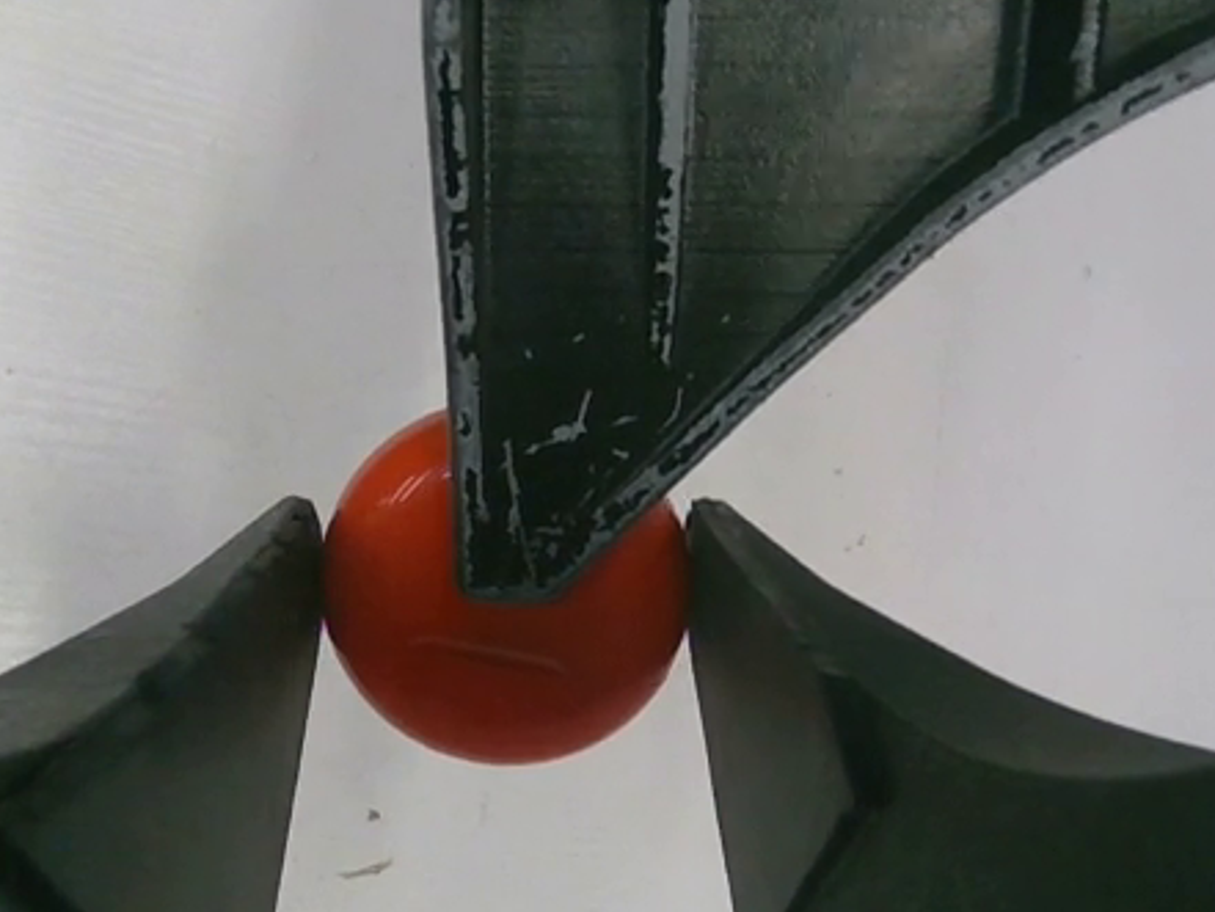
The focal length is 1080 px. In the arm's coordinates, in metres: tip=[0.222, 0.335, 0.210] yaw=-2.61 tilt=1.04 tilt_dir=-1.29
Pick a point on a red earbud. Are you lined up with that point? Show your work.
Red earbud: at (508, 659)
Where the gripper would land if it went straight down: (506, 522)
Gap right in the image ≈ -0.004 m
Gap up in the image ≈ -0.017 m
Image right, in the arm's axes = (cos(yaw), sin(yaw)) = (cos(-2.61), sin(-2.61)) = (-0.862, -0.507)
Image up, in the arm's axes = (-sin(yaw), cos(yaw)) = (0.507, -0.862)
Move = gap right · image right + gap up · image up = -0.004 · (-0.862, -0.507) + (-0.017) · (0.507, -0.862) = (-0.005, 0.017) m
Target = tip + move = (0.222, 0.335) + (-0.005, 0.017) = (0.217, 0.352) m
Length of the move = √((-0.005)² + 0.017²) = 0.018 m
Lined up (within 0.02 m)? 0.018 < 0.02, so yes
